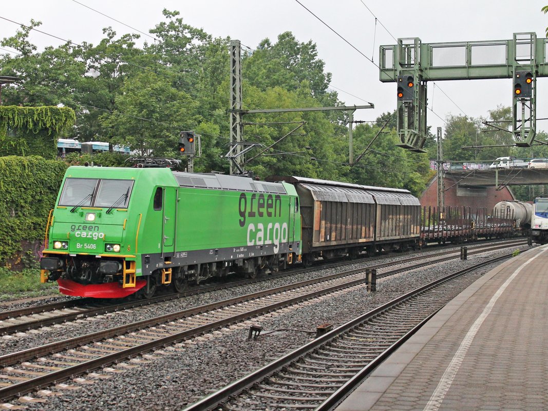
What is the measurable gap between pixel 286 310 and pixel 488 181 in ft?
221

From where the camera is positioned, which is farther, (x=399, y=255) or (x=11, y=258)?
(x=399, y=255)

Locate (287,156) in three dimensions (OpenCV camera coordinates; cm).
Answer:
(92, -325, 4451)

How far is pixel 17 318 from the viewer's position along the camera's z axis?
42.5ft

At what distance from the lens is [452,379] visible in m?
7.74

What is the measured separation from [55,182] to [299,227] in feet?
29.5

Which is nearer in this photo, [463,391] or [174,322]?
[463,391]

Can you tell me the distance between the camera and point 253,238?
20.9 metres

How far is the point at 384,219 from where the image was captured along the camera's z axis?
34.8 m

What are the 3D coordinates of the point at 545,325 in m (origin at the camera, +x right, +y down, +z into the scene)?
(4.70, 2.08, 11.70)

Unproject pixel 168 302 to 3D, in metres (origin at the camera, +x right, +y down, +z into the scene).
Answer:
(-2.49, 2.29, 15.84)

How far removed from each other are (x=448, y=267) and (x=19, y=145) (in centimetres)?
1851

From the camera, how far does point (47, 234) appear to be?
1557 cm

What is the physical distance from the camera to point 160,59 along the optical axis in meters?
71.8

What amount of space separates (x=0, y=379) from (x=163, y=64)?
229ft

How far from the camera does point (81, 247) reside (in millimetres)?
14676

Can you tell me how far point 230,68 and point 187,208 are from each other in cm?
1049

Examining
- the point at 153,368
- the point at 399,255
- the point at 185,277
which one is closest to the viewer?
the point at 153,368

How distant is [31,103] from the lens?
48944 millimetres

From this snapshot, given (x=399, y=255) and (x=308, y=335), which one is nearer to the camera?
(x=308, y=335)

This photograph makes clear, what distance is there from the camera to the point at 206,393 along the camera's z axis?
809 centimetres

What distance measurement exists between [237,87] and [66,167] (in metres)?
7.04

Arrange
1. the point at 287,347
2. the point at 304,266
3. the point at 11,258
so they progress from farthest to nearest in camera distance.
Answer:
the point at 304,266
the point at 11,258
the point at 287,347
